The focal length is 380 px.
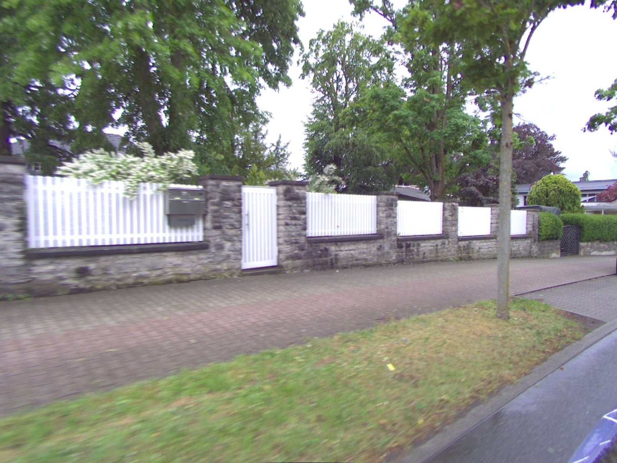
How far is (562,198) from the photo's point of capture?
92.7 ft

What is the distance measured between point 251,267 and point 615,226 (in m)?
24.9

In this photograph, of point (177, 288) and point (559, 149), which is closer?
point (177, 288)

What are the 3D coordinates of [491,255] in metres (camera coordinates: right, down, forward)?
(7.13, 0.89, 14.92)

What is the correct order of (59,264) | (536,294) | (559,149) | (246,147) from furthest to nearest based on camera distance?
(559,149) → (246,147) → (536,294) → (59,264)

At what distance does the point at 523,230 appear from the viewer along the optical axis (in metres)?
17.2

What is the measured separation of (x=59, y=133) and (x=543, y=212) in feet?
82.5

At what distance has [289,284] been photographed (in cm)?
732

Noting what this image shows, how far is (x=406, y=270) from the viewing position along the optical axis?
10195 mm

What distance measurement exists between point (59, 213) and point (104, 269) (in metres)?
1.06

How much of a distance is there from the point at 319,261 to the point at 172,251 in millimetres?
3619

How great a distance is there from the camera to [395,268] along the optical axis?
10229 mm

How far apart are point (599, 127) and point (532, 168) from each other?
152 feet

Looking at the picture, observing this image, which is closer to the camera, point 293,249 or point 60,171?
point 60,171

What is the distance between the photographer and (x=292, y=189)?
8678mm

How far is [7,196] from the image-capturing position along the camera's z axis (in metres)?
5.35

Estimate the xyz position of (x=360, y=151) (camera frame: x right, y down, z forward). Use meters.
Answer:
(4.10, -6.12, 30.16)

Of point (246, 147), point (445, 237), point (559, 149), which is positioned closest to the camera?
point (445, 237)

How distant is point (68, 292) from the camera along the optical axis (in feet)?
19.3

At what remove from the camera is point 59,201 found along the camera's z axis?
19.6 feet

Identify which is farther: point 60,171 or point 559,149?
point 559,149

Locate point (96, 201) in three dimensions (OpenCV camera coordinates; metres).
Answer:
(-3.54, -0.47, 6.38)

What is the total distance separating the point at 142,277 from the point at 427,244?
871 cm
